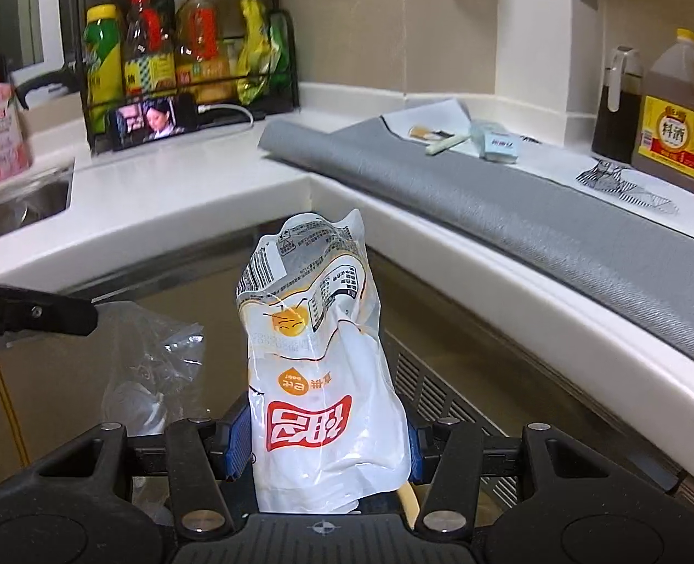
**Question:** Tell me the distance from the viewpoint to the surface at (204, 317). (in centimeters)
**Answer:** ~40.4cm

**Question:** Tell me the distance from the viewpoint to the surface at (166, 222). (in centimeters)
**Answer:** ~33.0cm

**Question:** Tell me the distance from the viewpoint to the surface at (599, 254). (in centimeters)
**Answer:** ~22.4cm

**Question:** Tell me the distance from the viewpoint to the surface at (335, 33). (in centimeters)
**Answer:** ~63.0cm

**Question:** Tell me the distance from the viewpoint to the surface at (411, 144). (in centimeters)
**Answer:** ~48.5cm

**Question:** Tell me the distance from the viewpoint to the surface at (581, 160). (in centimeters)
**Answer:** ~44.0cm

